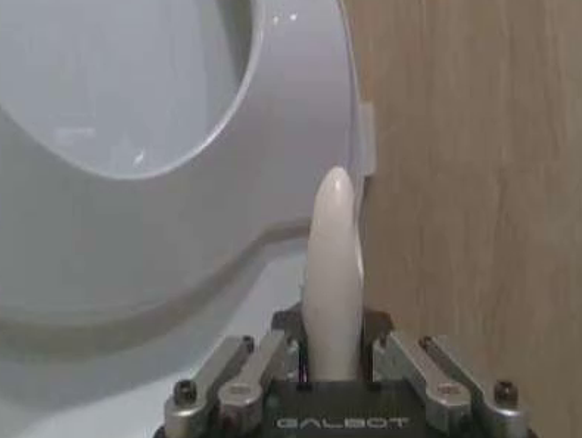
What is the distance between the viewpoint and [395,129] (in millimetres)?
702

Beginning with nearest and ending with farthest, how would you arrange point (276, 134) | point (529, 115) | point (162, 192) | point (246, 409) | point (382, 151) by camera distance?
1. point (246, 409)
2. point (162, 192)
3. point (276, 134)
4. point (529, 115)
5. point (382, 151)

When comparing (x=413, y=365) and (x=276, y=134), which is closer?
(x=413, y=365)

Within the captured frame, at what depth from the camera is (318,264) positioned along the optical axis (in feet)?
0.580

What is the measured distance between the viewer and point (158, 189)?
0.967 ft

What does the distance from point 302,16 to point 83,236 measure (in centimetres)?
19.9

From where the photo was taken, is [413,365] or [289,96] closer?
[413,365]

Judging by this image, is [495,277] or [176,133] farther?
[495,277]

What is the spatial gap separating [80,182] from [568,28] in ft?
1.678

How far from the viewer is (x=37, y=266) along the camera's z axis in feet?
0.868

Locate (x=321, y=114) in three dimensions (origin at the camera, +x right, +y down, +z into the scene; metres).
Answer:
(0.023, -0.062, 0.371)

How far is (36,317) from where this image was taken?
0.906 ft

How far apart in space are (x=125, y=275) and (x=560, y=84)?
0.482 metres

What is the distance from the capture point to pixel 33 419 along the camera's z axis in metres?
0.288

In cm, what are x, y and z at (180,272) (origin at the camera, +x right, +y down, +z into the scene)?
(-7.4, 2.6, 31.9)

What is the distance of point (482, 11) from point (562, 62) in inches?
4.66

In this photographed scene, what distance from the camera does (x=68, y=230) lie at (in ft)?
0.883

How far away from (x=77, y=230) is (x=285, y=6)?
0.623 feet

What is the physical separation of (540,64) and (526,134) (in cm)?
6.3

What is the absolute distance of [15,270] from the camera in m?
0.259

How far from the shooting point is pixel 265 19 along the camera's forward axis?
0.342 m

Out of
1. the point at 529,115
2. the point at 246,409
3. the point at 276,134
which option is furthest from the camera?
the point at 529,115

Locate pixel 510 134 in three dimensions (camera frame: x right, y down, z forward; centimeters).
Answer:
(26.6, -7.7, 56.4)
